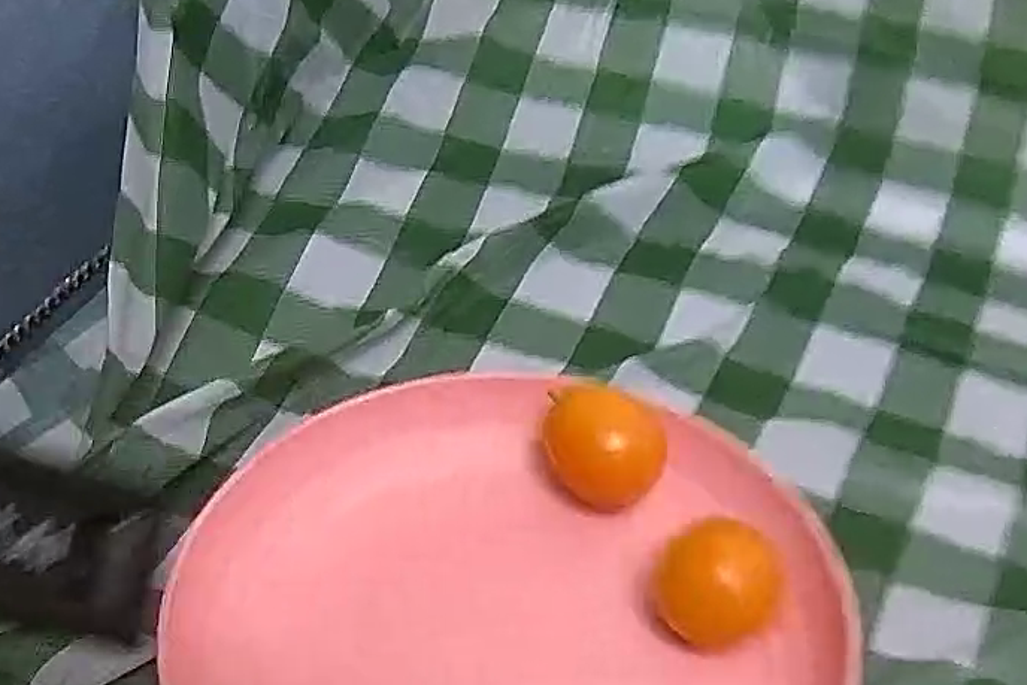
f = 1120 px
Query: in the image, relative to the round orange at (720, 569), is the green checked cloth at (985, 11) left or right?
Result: right
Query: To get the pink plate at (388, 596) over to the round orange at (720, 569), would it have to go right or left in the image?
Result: right
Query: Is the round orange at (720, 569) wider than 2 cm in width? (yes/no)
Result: yes
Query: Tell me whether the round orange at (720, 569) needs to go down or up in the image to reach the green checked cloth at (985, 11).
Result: up
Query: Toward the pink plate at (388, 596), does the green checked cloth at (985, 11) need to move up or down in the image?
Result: down
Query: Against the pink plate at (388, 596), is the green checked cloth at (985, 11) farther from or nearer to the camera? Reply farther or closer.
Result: farther
